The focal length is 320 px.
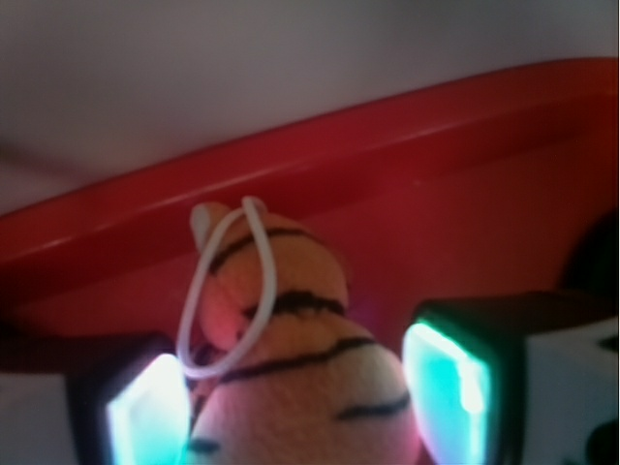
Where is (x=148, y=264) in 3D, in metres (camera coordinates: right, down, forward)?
(-0.039, 0.007, 0.084)

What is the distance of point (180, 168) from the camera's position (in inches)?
2.88

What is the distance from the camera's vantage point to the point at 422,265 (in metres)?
0.086

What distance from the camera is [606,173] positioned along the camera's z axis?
9.2 cm

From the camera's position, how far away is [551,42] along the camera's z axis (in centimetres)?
7.2

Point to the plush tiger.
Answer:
(292,359)

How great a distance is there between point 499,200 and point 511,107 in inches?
1.02

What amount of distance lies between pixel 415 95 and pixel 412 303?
53 mm

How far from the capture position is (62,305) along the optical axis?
82mm

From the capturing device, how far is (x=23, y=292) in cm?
7.8

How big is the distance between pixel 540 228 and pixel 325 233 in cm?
6.3

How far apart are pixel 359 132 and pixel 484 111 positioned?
0.106ft

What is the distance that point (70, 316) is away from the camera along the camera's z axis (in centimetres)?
8.1

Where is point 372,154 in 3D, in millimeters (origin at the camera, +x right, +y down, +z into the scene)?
(19, -20, 76)

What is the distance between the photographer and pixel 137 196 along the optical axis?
0.236ft
